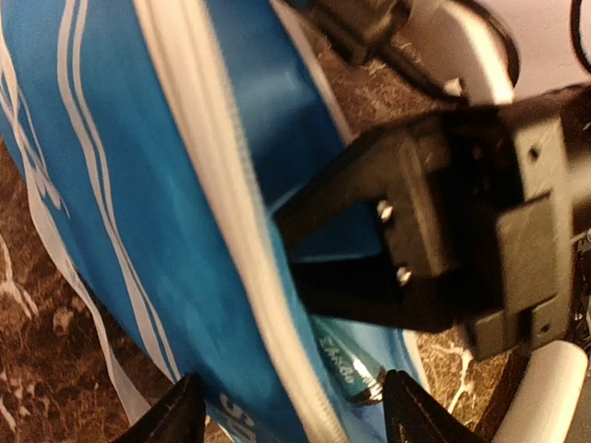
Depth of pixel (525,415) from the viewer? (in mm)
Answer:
About 179mm.
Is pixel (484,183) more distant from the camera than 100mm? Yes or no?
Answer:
no
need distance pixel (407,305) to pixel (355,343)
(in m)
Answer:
Just about 0.041m.
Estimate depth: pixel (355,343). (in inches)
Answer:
Close to 4.9in.
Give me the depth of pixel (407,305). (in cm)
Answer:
Somewhere near 9.2cm.
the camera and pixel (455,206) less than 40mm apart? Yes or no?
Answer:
no
